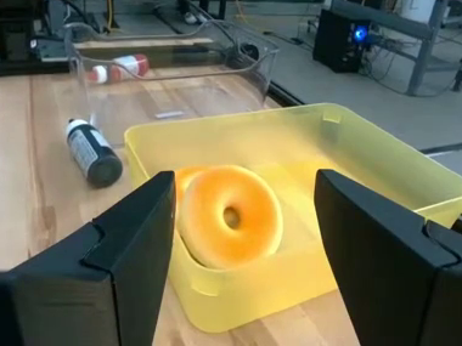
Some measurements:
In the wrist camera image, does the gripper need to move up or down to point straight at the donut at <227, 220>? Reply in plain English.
Down, in its own frame.

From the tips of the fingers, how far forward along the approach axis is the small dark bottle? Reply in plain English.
Still 25.1cm.

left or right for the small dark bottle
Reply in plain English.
Looks like left.

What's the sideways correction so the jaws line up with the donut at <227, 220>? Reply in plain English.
0.3cm to the left, approximately.

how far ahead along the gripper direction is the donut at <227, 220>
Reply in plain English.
Around 16.1cm to go.

